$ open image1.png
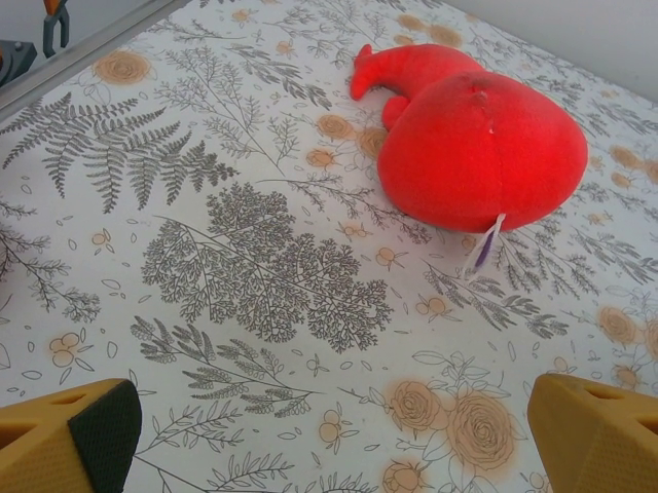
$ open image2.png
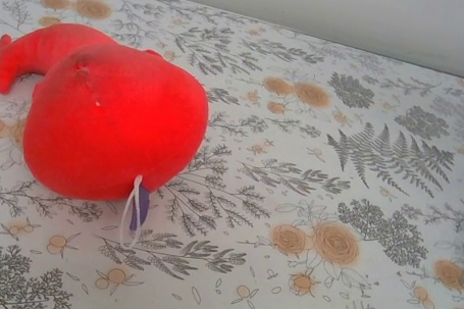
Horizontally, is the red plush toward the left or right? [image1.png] Right
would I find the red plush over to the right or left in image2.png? Left
